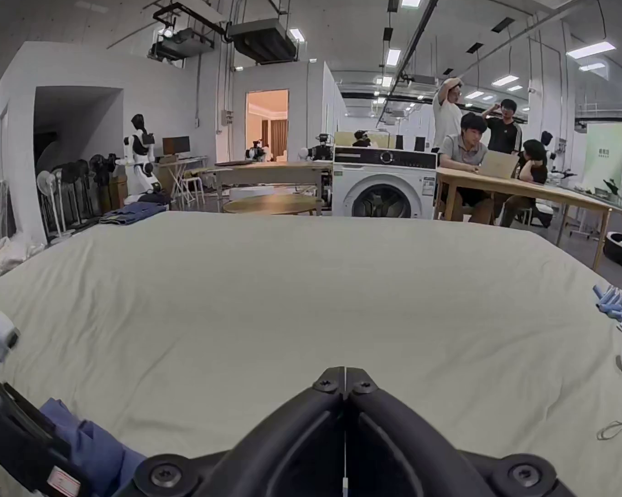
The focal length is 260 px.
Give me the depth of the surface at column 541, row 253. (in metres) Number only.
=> 0.622
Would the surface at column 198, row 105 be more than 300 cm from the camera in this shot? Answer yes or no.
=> Yes.
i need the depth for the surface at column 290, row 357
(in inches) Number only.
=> 12.3
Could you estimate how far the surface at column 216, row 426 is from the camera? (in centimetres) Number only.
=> 21.5
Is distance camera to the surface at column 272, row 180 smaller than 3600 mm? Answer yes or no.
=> Yes.
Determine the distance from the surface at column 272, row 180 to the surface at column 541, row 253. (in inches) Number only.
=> 58.6
